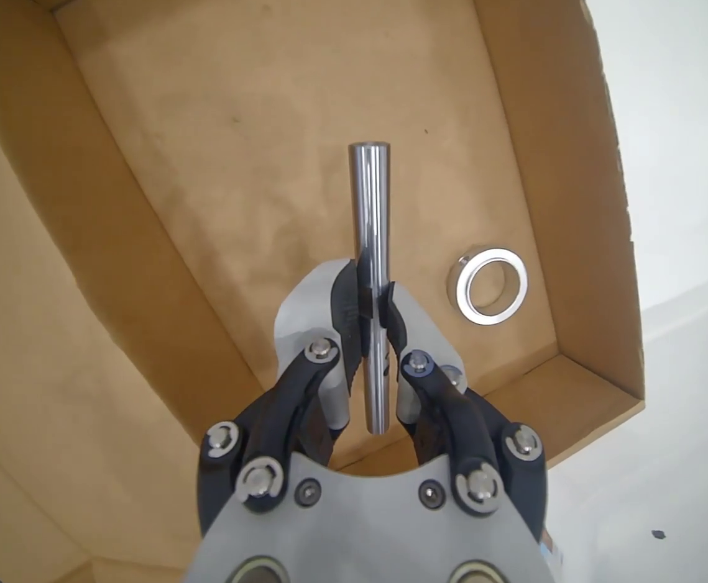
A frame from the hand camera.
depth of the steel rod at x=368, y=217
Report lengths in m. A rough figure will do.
approximately 0.12 m
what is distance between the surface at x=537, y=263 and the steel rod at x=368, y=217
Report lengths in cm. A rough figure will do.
approximately 16 cm
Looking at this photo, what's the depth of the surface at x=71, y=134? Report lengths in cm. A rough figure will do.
approximately 11 cm
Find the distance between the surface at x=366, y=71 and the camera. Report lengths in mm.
approximately 156 mm
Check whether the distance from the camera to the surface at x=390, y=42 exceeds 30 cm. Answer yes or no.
no
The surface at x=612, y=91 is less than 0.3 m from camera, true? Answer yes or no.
yes
